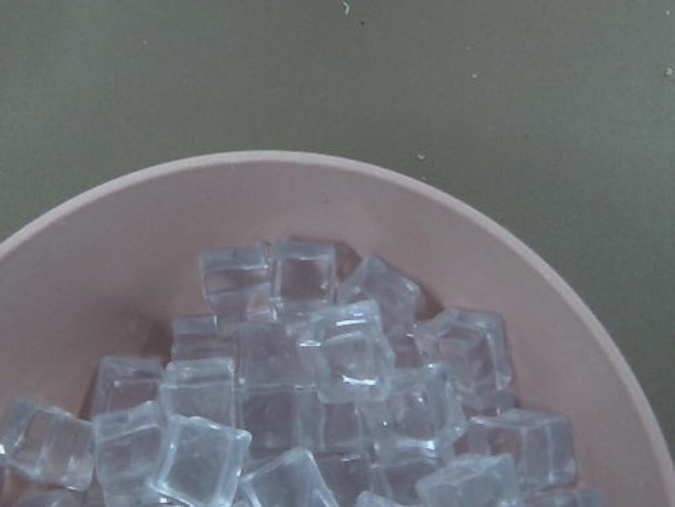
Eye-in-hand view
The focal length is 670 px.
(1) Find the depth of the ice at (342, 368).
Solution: Its depth is about 0.200 m.
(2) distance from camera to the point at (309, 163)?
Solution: 0.184 m or so.
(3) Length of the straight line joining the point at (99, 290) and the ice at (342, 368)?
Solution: Somewhere around 0.078 m.
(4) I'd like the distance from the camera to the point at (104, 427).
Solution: Depth: 0.200 m.
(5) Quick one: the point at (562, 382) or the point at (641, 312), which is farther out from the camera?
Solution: the point at (641, 312)
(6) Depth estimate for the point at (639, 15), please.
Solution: Looks like 0.321 m.
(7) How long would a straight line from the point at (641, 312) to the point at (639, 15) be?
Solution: I get 0.149 m.
